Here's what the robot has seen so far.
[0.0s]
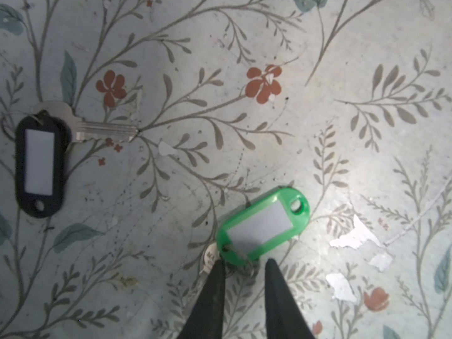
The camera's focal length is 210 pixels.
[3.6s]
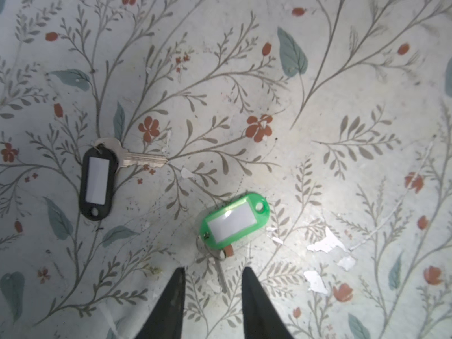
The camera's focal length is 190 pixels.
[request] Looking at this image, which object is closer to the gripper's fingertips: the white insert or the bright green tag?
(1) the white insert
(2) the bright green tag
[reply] 2
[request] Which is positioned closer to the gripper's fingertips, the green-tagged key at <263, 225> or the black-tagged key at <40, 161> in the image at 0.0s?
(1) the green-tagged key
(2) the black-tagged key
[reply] 1
